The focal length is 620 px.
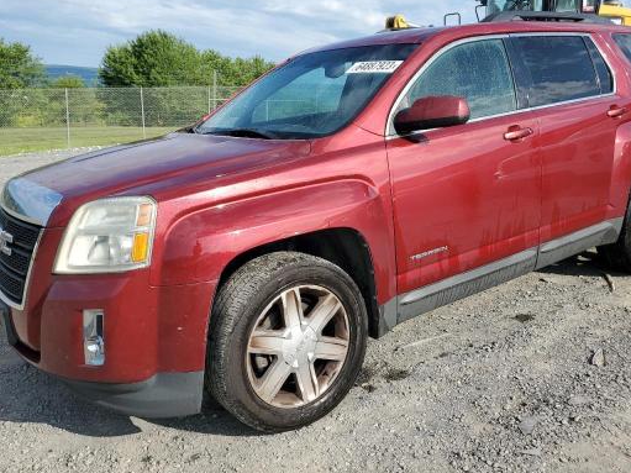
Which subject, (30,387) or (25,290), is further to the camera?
(30,387)

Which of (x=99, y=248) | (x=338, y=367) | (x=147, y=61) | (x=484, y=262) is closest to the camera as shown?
(x=99, y=248)

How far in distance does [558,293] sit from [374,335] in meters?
1.89

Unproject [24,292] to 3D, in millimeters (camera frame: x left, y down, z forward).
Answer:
(1212, 231, 2639)

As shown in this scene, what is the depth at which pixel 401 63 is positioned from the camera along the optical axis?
10.8ft

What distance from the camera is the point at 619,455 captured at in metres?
2.52

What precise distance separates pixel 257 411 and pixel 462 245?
1425 mm

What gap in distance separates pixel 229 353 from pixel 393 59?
182 centimetres

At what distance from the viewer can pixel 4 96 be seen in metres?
21.1

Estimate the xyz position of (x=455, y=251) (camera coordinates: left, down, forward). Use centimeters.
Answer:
(-75, 8, 334)

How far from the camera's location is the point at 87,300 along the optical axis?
2.44 m

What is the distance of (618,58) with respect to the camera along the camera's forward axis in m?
4.39

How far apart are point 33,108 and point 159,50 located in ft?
66.3

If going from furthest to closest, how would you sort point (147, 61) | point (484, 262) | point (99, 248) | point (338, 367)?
point (147, 61) → point (484, 262) → point (338, 367) → point (99, 248)

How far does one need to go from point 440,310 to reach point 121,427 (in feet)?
7.19

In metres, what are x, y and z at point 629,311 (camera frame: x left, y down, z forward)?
(-2.05, 0.49, 4.02)

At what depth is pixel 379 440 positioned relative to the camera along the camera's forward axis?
2739 mm

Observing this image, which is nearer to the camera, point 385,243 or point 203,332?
point 203,332

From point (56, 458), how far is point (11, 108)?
70.3 ft

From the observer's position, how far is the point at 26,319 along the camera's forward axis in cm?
264

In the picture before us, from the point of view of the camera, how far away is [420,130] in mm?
3136

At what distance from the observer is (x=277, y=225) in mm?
2650

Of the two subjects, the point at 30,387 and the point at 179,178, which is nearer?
the point at 179,178
